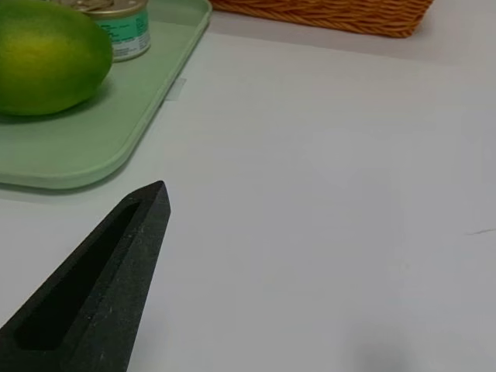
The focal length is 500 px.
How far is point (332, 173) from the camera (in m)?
0.293
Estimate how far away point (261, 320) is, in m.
0.212
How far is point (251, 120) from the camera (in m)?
0.324
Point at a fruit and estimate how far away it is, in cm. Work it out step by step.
Pixel: (28, 53)
Edges: (15, 114), (39, 0)
Apparent size = √((39 - 15)² + (114 - 0)²) = 116 px
Physical size ≈ 6.3 cm
Depth = focal length × physical size / apparent size = 500 × 6.3 / 116 = 27.2 cm
